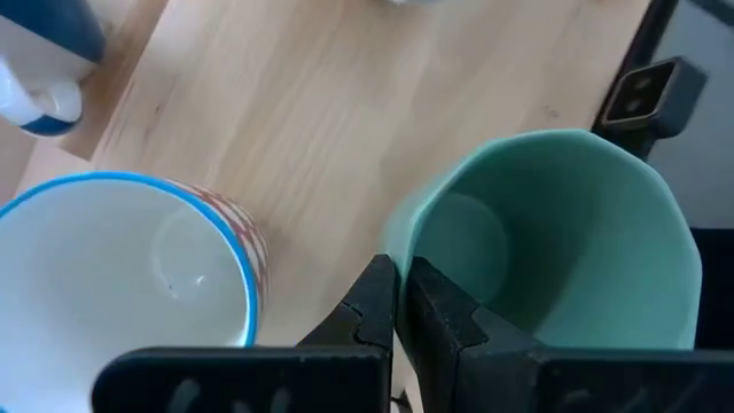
What's the distance from my viewpoint to the teal green mug near (563, 240)?
A: 75 mm B: 146 mm
-> B
What's the distance from my viewpoint to the surface at (41, 164)?
A: 147 mm B: 240 mm
-> B
What's the distance from my viewpoint to the surface at (430, 30)?
A: 268 mm B: 533 mm
-> A
What's the distance from my viewpoint to the surface at (374, 203)?
A: 160 mm B: 268 mm
-> B
What's the distance from my viewpoint to the surface at (70, 231)?
A: 92 mm B: 182 mm C: 256 mm D: 130 mm
-> D
What's the distance from my viewpoint to the surface at (625, 266)?
A: 183 mm B: 61 mm C: 88 mm D: 127 mm
-> D
what is distance of the surface at (552, 114) to the camera
A: 135 mm B: 284 mm
-> B
If I'm looking through this camera, how far away is the surface at (129, 114)?
A: 246 mm B: 124 mm
-> A
